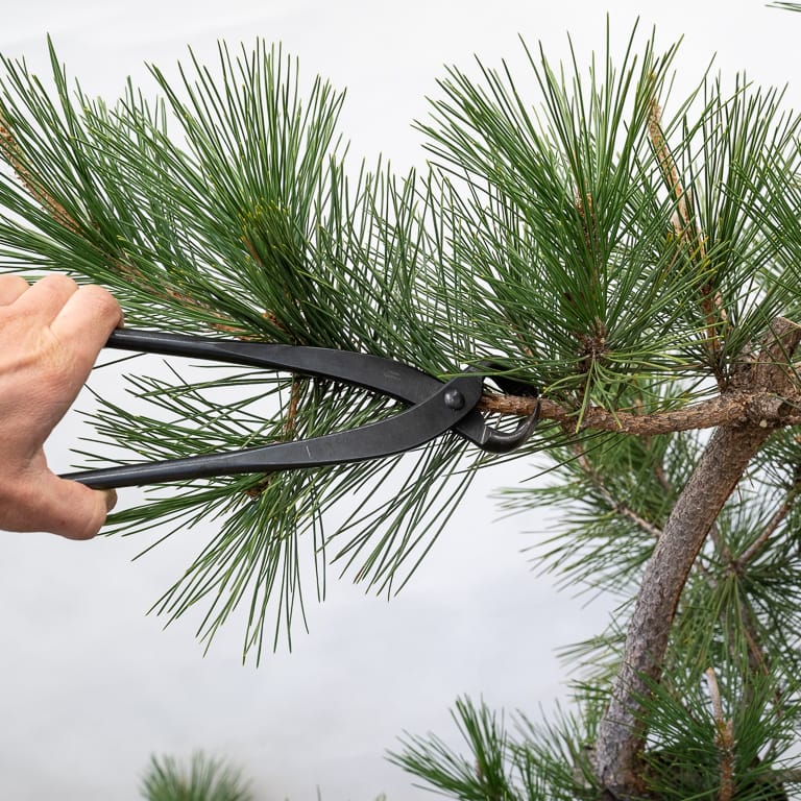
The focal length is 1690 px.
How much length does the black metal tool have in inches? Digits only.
7.3
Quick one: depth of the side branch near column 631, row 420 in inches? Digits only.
27.0
